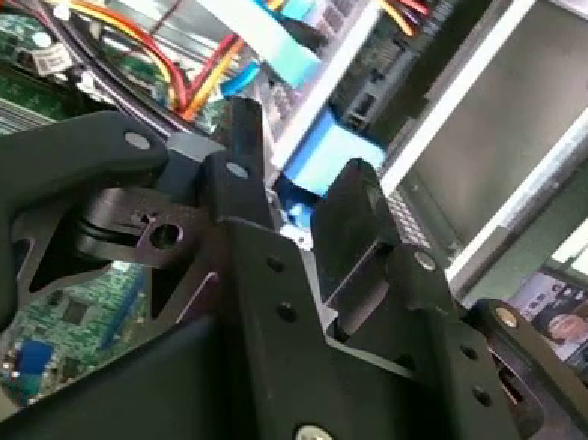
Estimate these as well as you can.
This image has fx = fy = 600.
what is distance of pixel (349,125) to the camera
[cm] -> 20.8cm
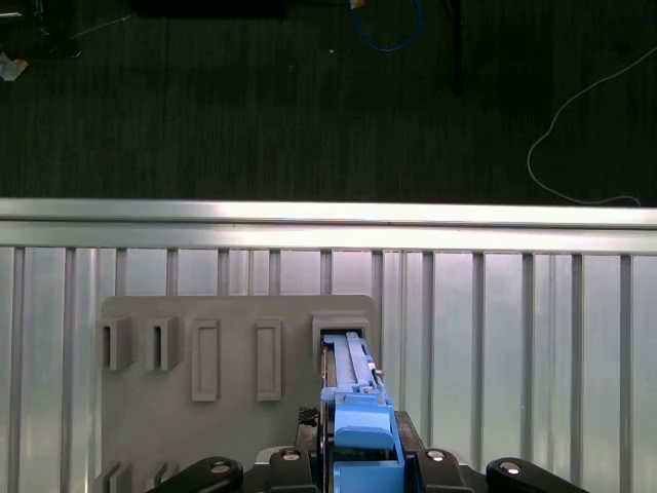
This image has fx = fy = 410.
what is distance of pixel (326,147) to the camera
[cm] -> 113.7cm
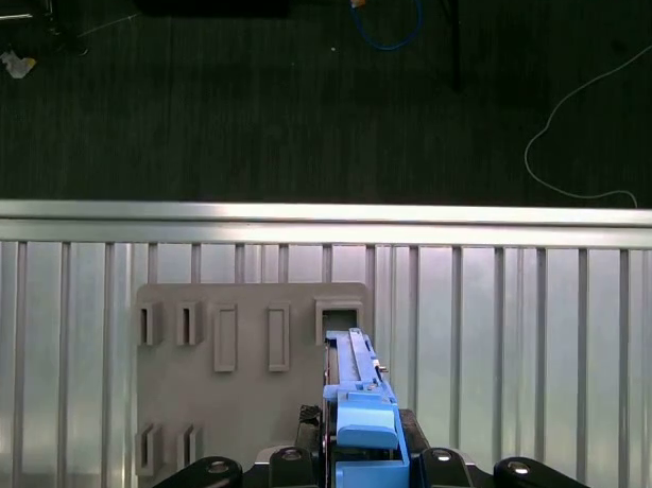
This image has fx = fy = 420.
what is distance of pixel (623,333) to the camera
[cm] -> 38.5cm
